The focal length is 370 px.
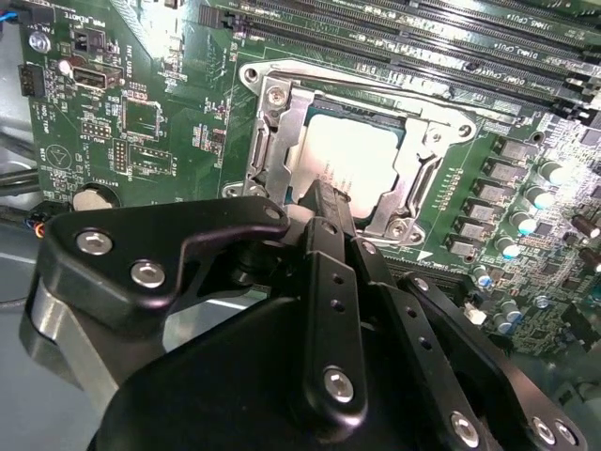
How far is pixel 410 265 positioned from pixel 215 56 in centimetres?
13.9

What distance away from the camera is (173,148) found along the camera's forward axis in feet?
0.571

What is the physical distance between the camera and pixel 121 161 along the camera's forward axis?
0.178 metres

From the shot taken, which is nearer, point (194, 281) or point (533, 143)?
point (194, 281)

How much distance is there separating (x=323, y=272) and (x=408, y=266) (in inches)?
4.70

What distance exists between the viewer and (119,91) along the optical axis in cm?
16.2

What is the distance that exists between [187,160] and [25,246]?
115 millimetres

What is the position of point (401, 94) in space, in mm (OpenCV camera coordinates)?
(43, -54, 154)

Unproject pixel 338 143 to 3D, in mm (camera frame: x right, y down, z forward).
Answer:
(17, -35, 160)

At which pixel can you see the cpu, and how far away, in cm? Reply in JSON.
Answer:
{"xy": [362, 155], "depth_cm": 16.2}

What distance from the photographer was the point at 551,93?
0.150 metres

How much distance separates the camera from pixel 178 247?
0.263 ft

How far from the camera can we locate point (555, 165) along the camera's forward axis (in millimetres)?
162

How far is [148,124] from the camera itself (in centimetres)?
16.9

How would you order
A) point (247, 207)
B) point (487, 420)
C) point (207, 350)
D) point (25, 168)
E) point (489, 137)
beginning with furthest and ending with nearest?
point (25, 168) → point (489, 137) → point (247, 207) → point (487, 420) → point (207, 350)

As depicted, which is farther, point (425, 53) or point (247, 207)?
point (425, 53)

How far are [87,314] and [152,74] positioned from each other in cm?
12.3

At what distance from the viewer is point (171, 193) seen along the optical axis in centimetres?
18.5
